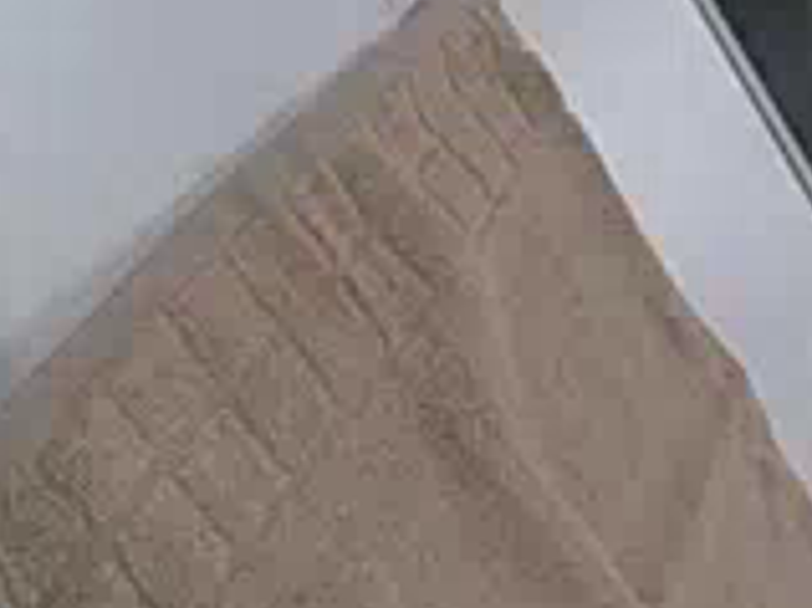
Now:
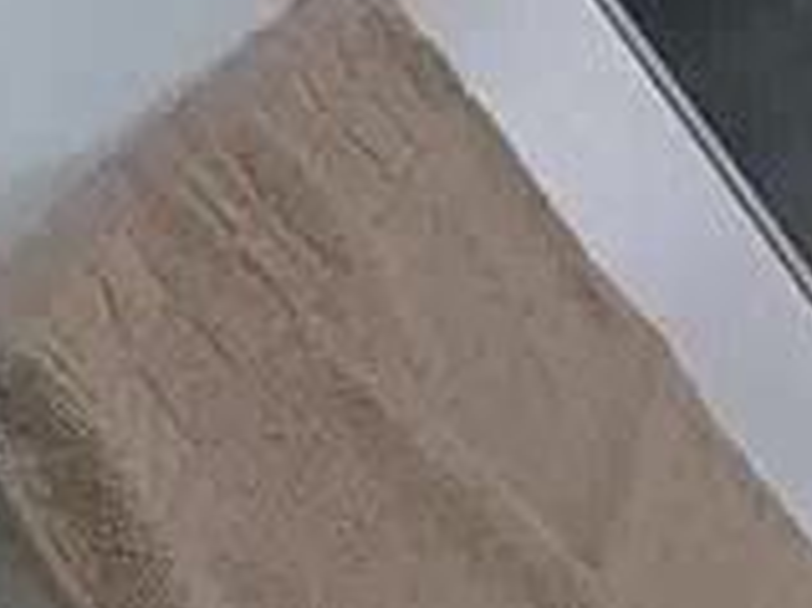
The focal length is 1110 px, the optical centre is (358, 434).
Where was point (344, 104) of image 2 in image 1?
[451, 123]
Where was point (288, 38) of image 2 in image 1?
[398, 53]
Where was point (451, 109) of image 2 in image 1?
[554, 131]
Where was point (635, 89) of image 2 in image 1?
[735, 115]
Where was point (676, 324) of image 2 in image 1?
[755, 359]
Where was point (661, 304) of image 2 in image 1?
[742, 337]
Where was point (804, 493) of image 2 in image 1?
out of view
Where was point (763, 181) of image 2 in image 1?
out of view
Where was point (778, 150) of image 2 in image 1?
out of view
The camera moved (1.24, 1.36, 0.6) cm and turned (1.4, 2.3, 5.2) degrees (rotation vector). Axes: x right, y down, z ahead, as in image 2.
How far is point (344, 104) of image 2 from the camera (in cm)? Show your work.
Match in image 1: (451, 123)
Lens distortion: small
Corrected for the turn = (451, 123) rotated by (-1.4, -2.3, -5.2) degrees = (379, 148)
Disparity in y = 148 - 104 = 44 px
Pixels from centre = 148 - 434 = -286 px
Depth = (focal length × move down - pixels from centre × move ahead) / disparity = (1110 × 1.36 - (-286) × 0.6) / 44 = (1509.6 - (-171.6)) / 44 = 1681.2 / 44 = 38.2 cm
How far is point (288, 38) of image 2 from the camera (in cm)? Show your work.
Match in image 1: (398, 53)
Lens distortion: small
Corrected for the turn = (398, 53) rotated by (-1.4, -2.3, -5.2) degrees = (320, 83)
Disparity in y = 83 - 38 = 45 px
Pixels from centre = 83 - 434 = -351 px
Depth = (focal length × move down - pixels from centre × move ahead) / disparity = (1110 × 1.36 - (-351) × 0.6) / 45 = (1509.6 - (-210.6)) / 45 = 1720.2 / 45 = 38.2 cm
